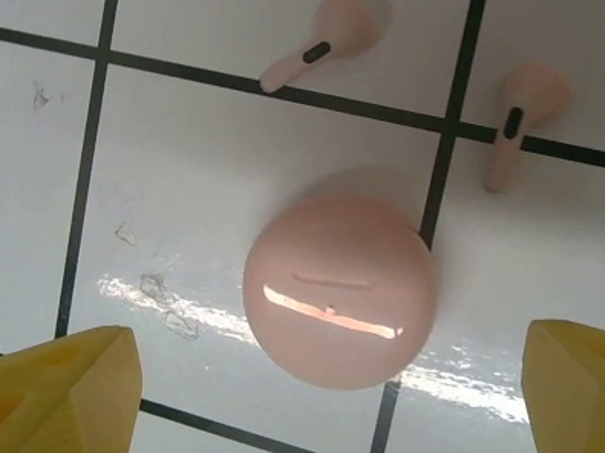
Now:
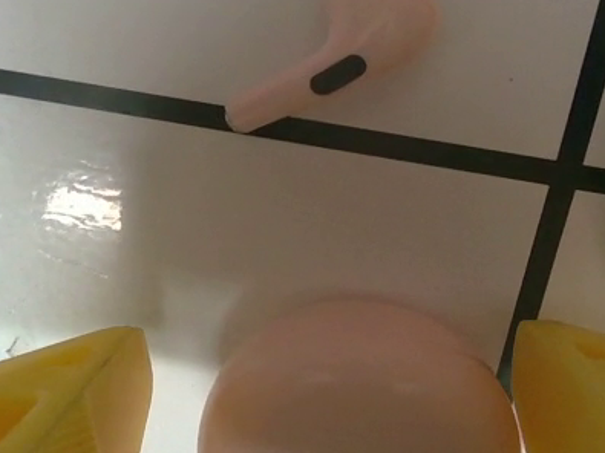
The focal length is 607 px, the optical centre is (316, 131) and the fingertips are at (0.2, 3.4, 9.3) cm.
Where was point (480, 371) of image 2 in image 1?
[410, 233]
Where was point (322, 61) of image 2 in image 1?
[308, 45]
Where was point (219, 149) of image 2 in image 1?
[256, 104]
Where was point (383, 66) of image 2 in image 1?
[342, 50]
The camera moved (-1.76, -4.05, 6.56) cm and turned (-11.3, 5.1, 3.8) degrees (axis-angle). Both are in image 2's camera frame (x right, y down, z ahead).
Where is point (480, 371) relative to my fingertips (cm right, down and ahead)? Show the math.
In image 1: (410, 233)
Lens distortion: small
Corrected for the turn = (410, 233) rotated by (11.3, -5.1, -3.8) degrees = (357, 107)
Disparity in y = 107 - 371 = -264 px
Pixels from centre = 107 - 131 = -24 px
Depth = (focal length × move down - pixels from centre × move ahead) / disparity = (607 × (-4.05) - (-24) × 6.56) / (-264) = (-2458.35 - (-157.44)) / (-264) = -2300.91 / (-264) = 8.7 cm
Right of the camera = (x - centre x) × depth / focal length = (480 - 316) × 8.7 / 607 = 2.4 cm
Down from the camera = (y - centre y) × depth / focal length = (371 - 131) × 8.7 / 607 = 3.4 cm
From the fingertips = (right, down, depth) - fingertips = (2.4, 3.4, 8.7) - (0.2, 3.4, 9.3) = (2.2, 0.0, -0.6) cm
Between the fingers? maybe
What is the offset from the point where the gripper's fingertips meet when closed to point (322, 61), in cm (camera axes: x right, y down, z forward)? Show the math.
In image 1: (308, 45)
Lens distortion: small
Corrected for the turn = (308, 45) rotated by (11.3, -5.1, -3.8) degrees = (242, -81)
Disparity in y = -81 - 61 = -142 px
Pixels from centre = -81 - 131 = -212 px
Depth = (focal length × move down - pixels from centre × move ahead) / disparity = (607 × (-4.05) - (-212) × 6.56) / (-142) = (-2458.35 - (-1390.72)) / (-142) = -1067.63 / (-142) = 7.5 cm
Right of the camera = (x - centre x) × depth / focal length = (322 - 316) × 7.5 / 607 = 0.1 cm
Down from the camera = (y - centre y) × depth / focal length = (61 - 131) × 7.5 / 607 = -0.9 cm
From the fingertips = (right, down, depth) - fingertips = (0.1, -0.9, 7.5) - (0.2, 3.4, 9.3) = (-0.1, -4.3, -1.8) cm
Between the fingers? no
